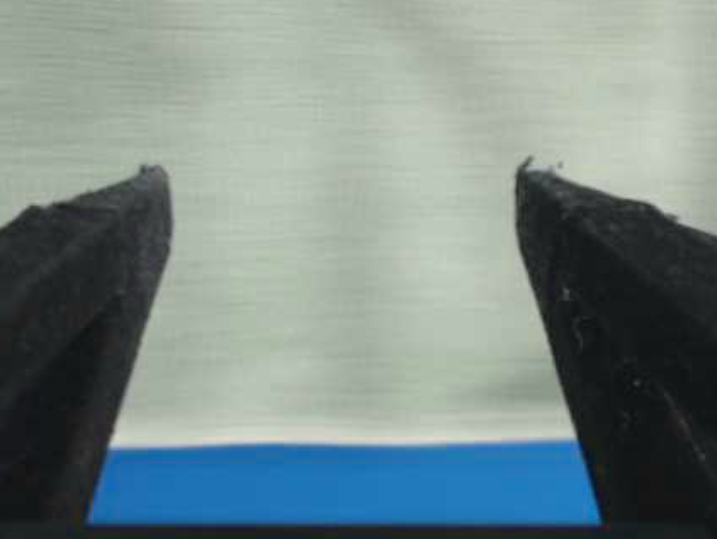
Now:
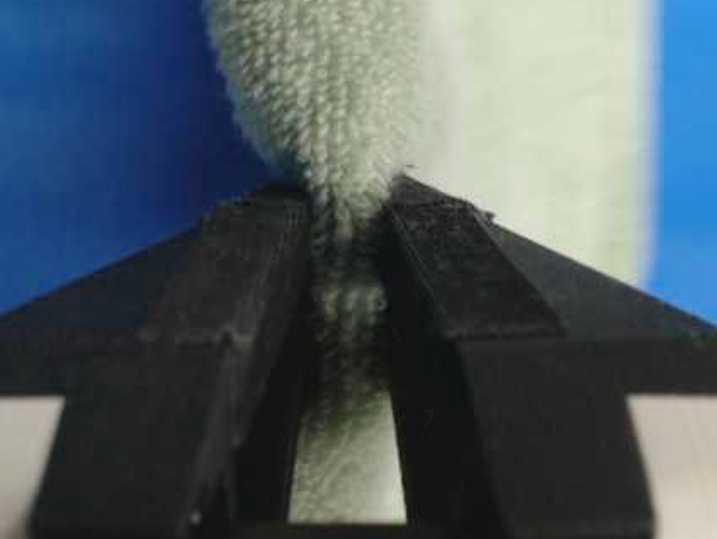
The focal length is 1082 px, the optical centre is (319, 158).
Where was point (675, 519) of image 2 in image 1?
on the gripper
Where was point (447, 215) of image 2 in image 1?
on the gripper
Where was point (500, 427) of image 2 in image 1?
on the gripper
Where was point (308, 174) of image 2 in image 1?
moved
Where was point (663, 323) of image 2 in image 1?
on the gripper
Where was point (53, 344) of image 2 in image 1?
on the gripper
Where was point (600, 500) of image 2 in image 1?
on the gripper
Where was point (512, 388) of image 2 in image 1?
on the gripper
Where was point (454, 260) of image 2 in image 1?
on the gripper
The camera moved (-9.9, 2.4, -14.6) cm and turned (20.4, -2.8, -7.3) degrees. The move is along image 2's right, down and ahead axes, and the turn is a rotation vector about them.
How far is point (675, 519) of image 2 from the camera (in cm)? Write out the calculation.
Same point in image 1: it moves with the camera, so can't triangulate
Depth by eye ≈ 7.2 cm
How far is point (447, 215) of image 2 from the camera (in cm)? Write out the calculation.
Same point in image 1: it moves with the camera, so can't triangulate
Depth by eye ≈ 13.4 cm
